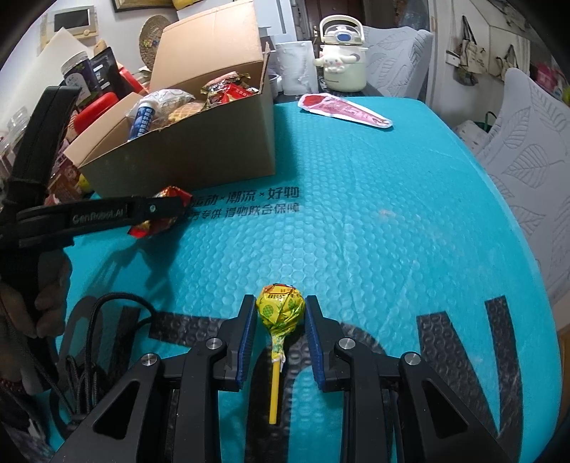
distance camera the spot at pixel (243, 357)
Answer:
Roughly 2.9 inches from the viewpoint.
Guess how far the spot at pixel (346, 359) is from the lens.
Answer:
2.8 inches from the camera.
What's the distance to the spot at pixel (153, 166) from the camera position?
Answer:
I'd estimate 7.2 inches.
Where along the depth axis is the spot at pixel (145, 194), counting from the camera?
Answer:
8.5 inches from the camera.
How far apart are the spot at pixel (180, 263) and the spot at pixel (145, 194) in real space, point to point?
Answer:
Somewhere around 4.6 inches.
